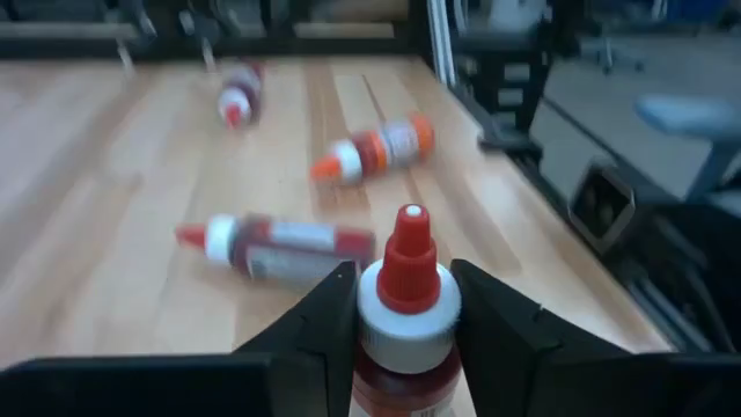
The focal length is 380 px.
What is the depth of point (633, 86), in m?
3.220
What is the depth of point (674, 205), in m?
0.228
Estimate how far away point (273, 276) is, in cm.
21.5
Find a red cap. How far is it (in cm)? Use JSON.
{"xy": [408, 261], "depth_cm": 8.4}
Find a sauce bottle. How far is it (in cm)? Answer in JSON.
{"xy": [408, 349], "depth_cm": 9.0}
